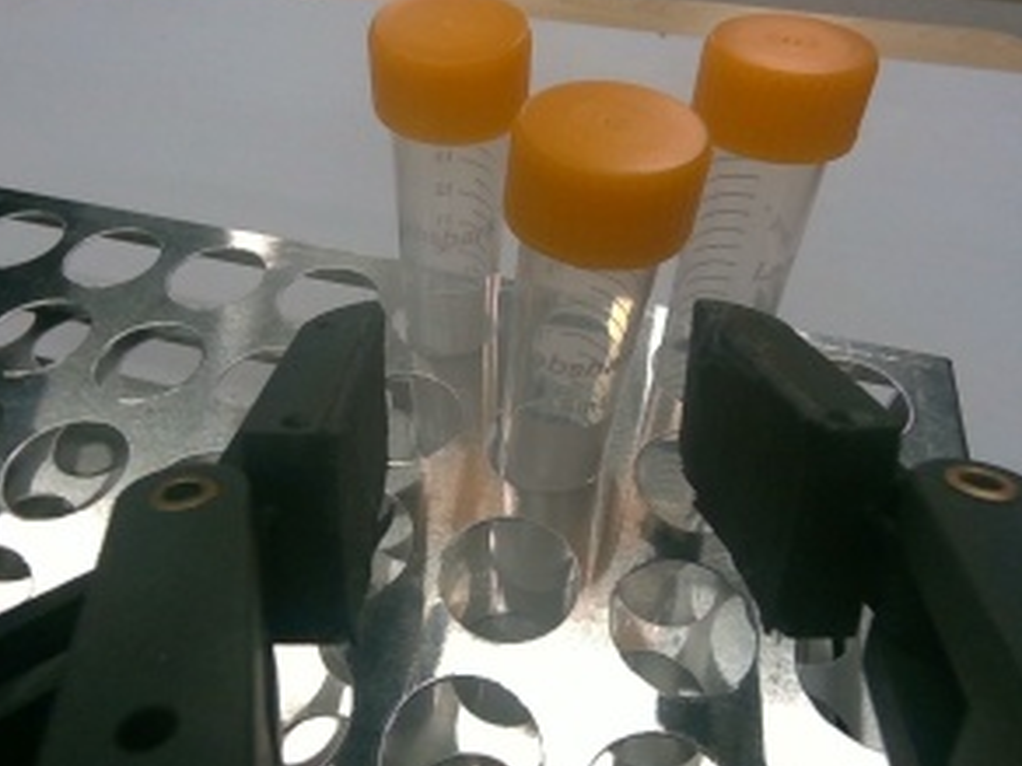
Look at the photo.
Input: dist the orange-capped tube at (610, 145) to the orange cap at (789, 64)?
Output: About 2.9 centimetres, straight-line.
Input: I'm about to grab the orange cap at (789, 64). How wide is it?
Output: Somewhere near 2.0 centimetres.
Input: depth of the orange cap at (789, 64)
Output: Maybe 8.8 centimetres.
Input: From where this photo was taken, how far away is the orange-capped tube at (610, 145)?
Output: That's 7.5 centimetres.
